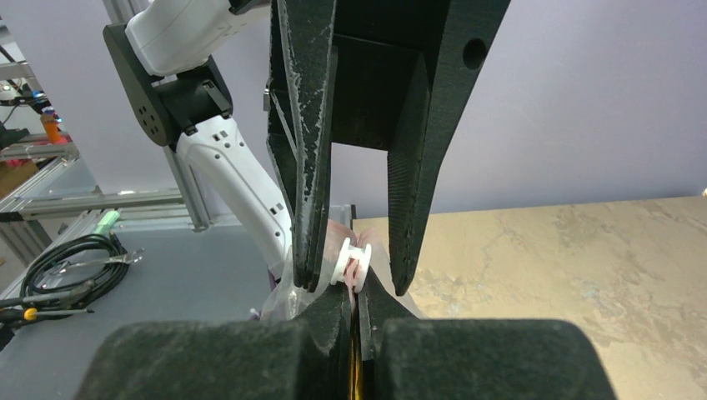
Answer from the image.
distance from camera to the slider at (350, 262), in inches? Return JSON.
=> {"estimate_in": 4.6}
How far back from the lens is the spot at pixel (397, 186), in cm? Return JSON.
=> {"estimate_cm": 12.4}
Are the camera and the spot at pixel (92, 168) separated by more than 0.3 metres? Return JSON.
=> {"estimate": true}
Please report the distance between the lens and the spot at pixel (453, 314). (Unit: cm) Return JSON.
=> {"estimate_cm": 52.4}
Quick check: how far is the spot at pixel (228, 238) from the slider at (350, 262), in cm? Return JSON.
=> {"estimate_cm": 62.7}
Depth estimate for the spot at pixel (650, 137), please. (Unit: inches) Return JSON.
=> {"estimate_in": 26.4}
